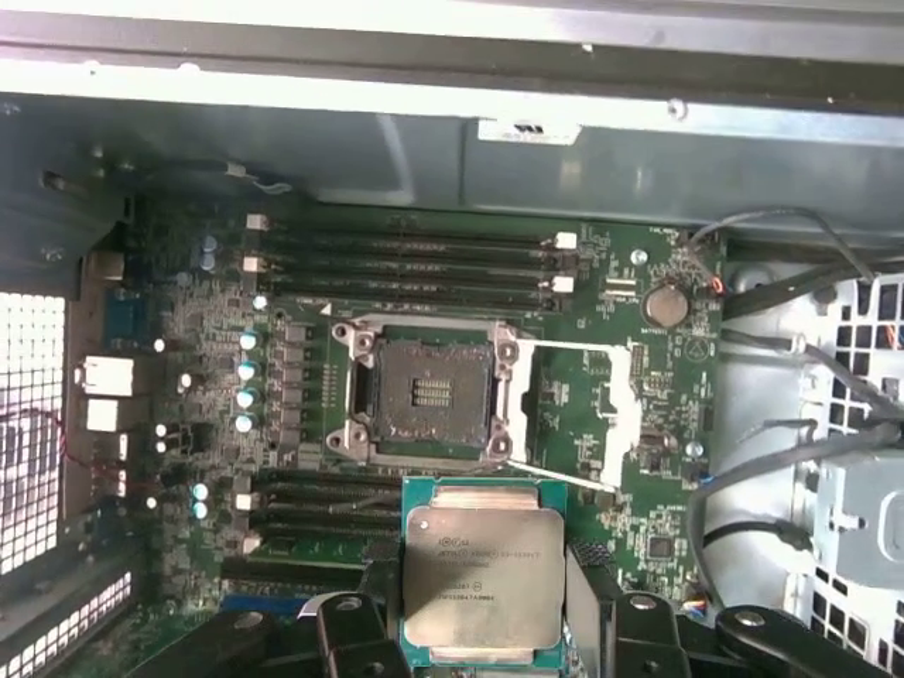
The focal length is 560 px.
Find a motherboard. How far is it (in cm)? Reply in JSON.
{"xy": [341, 352], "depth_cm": 28.5}
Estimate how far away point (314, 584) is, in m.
0.284
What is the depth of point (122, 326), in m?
0.278
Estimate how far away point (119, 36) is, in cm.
13.1
